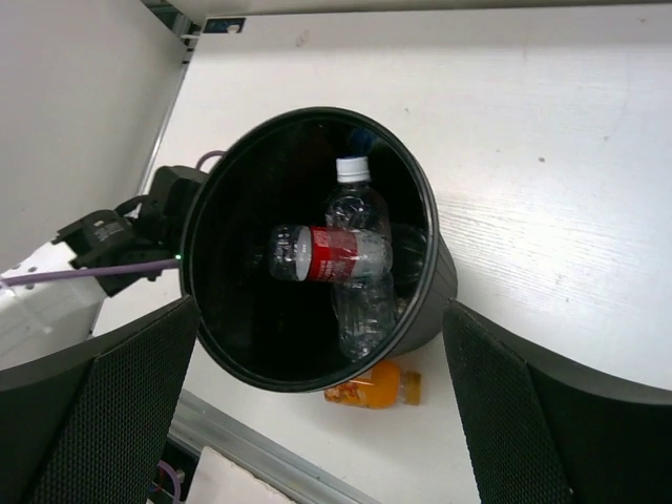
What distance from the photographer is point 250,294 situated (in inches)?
17.28

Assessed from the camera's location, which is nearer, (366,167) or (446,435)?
(366,167)

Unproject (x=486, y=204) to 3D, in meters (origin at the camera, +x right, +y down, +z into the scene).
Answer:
(0.197, -0.071, 0.537)

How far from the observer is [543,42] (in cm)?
54.4

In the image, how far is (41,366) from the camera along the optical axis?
0.085 m

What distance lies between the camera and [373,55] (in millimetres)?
656

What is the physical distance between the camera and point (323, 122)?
356 mm

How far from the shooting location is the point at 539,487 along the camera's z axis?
0.257ft

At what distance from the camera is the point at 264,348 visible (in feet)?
1.308

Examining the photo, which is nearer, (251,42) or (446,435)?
(446,435)

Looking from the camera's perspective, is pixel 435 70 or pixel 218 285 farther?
pixel 435 70

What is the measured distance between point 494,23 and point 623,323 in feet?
1.432

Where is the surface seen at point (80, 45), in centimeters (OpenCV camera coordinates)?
(-46.6, -38.7, 74.0)

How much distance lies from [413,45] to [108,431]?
0.671 meters

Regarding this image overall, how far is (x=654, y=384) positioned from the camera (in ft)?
1.401

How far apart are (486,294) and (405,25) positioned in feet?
1.433

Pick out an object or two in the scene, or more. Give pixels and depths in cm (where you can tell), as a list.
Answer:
- clear white-capped bottle (357, 209)
- red-labelled bottle (341, 254): 43.4 cm

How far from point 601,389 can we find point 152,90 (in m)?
1.005
